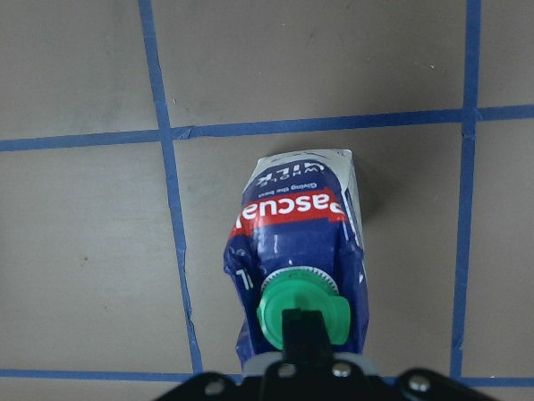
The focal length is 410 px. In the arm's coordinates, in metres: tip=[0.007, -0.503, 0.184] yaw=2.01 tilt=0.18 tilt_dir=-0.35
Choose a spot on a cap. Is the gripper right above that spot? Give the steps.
Cap: pixel (301, 307)
Going straight down, the gripper lands at: (315, 206)
Gap right in the picture ≈ 0.000 m
Gap up in the picture ≈ 0.016 m, ignoring height (the point only appears below the landing spot because of the viewpoint)
Picture right, in the arm's axes = (cos(yaw), sin(yaw)) = (cos(2.01), sin(2.01)) = (-0.425, 0.905)
Picture up, in the arm's axes = (-sin(yaw), cos(yaw)) = (-0.905, -0.425)
Move = gap right × picture right + gap up × picture up = 0.000 × (-0.425, 0.905) + 0.016 × (-0.905, -0.425) = (-0.014, -0.007) m
New position = tip + move = (0.007, -0.503) + (-0.014, -0.007) = (-0.007, -0.510) m
Length of the move = √((-0.014)² + (-0.007)²) = 0.016 m
Lined up (within 0.02 m)? 0.016 < 0.02, so yes
